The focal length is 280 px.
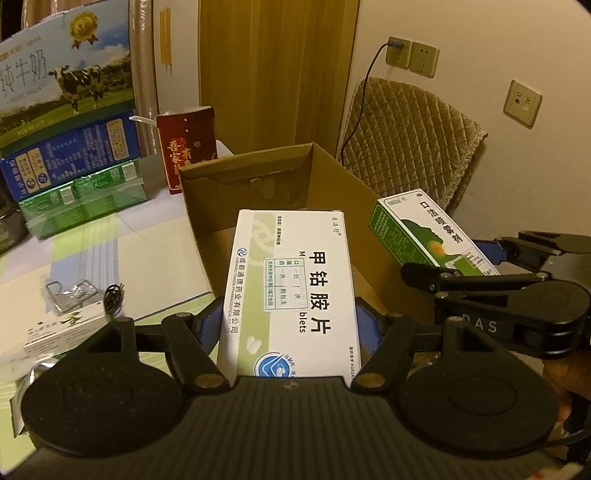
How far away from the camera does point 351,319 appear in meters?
0.131

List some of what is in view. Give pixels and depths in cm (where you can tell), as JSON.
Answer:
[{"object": "desk", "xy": [155, 251], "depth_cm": 39.3}, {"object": "open cardboard carton", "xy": [259, 185], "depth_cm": 40.7}, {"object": "red box", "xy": [188, 148], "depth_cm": 43.8}, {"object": "foil pouch", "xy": [18, 407]}, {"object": "white tablet box", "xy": [292, 292], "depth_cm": 13.9}, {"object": "small white packet", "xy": [63, 329], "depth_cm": 21.6}]

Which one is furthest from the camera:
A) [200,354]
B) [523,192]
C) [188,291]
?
[523,192]

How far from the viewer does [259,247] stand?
157 mm

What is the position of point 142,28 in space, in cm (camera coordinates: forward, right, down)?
(87.3, -69.1, -96.5)

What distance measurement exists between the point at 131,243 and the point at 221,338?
0.362 m

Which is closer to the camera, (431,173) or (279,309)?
(279,309)

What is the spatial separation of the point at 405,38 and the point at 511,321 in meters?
0.789

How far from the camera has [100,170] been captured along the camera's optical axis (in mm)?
387

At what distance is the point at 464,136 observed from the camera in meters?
0.508

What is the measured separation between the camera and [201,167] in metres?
0.345

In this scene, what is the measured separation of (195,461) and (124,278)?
39.0cm

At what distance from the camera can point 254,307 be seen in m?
0.134

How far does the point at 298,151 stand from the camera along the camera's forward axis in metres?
0.399

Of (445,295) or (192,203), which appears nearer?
(445,295)

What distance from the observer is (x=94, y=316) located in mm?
242

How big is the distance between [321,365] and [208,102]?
2.196 ft

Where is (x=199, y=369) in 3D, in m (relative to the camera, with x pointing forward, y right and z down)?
(0.065, -0.024, 0.036)
